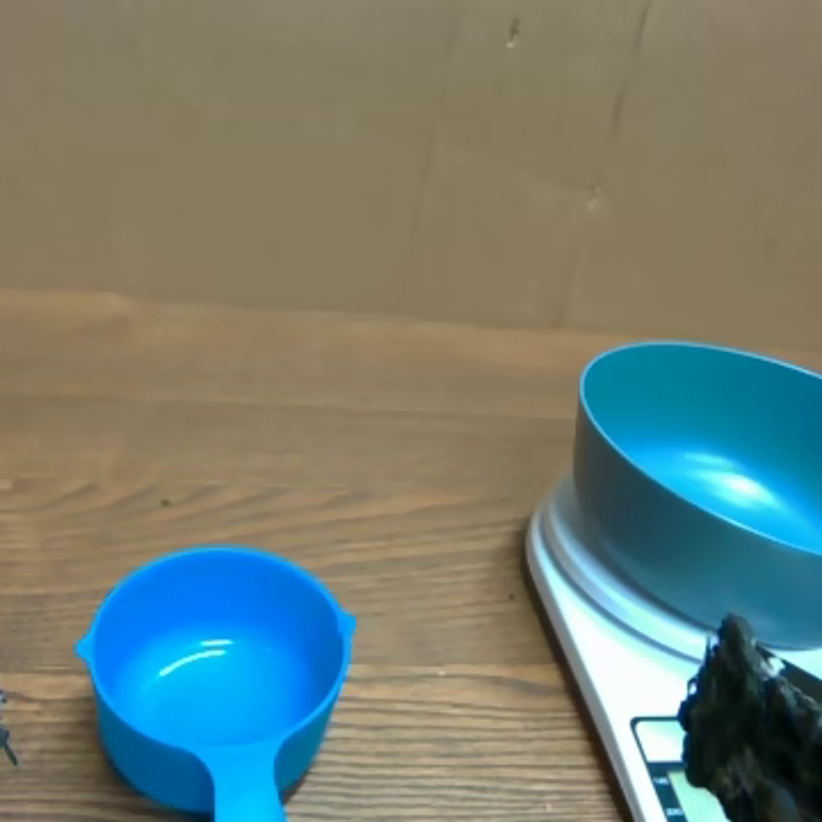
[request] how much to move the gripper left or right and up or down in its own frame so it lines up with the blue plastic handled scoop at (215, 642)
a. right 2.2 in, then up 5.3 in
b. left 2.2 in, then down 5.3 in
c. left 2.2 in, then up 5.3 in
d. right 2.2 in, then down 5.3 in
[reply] b.
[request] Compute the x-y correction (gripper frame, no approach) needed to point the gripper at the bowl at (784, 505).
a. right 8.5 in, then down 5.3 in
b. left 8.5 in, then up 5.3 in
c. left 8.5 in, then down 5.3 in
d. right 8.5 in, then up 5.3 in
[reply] a.
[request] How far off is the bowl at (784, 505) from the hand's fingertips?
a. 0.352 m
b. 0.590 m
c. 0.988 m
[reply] a.
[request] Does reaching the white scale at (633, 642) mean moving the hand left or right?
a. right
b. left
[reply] a.
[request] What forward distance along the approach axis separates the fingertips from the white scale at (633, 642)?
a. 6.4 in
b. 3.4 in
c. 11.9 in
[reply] a.
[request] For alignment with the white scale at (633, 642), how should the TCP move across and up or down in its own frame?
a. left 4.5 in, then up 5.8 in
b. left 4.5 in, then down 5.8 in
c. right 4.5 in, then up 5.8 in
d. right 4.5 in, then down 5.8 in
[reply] d.
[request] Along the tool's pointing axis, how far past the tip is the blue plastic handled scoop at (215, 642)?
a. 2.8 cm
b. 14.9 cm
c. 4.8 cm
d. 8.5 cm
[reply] b.
